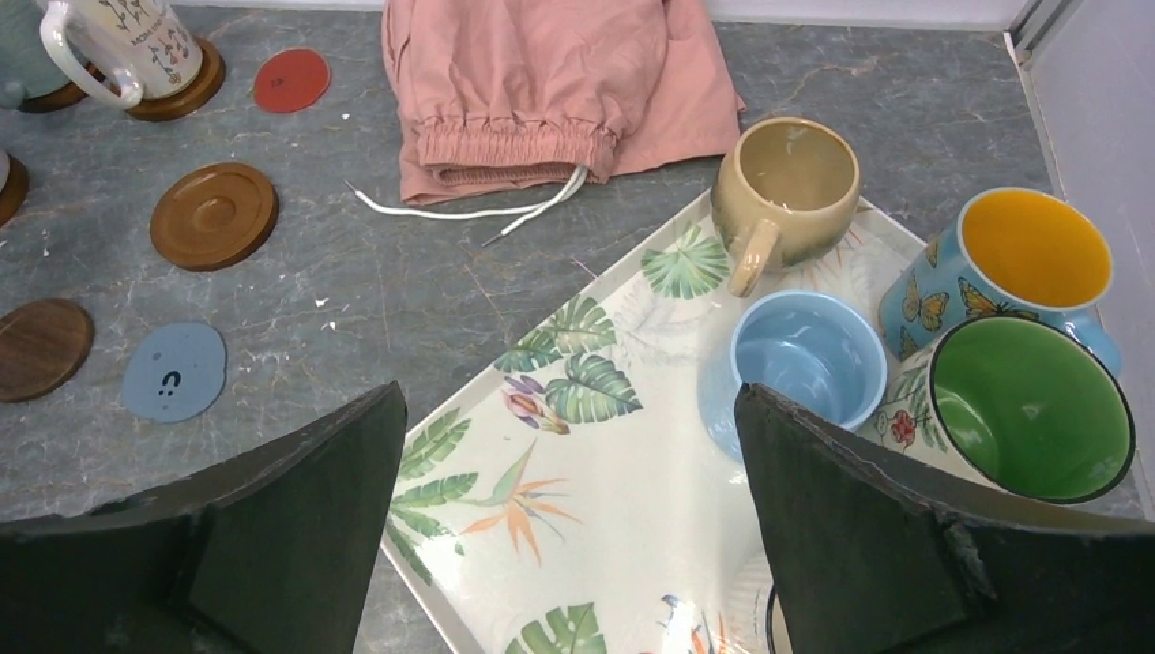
<question>teleop here, will the rounded beige mug at (787, 187) fit between the pads at 22 cm open? Return a boolean.</question>
<answer>True</answer>
<question>quick check: the light blue mug at (1016, 262) or the rounded beige mug at (787, 187) closer to cam?</question>
<answer>The light blue mug, I think.</answer>
<question>In terms of depth, which comes first from the camera: the tray at (571, 541) or the cream mug at (130, 34)?</question>
<answer>The tray, it seems.</answer>
<question>The light blue cup at (804, 346) is how far from the camera?</question>
<answer>I'd estimate 41.6 cm.</answer>
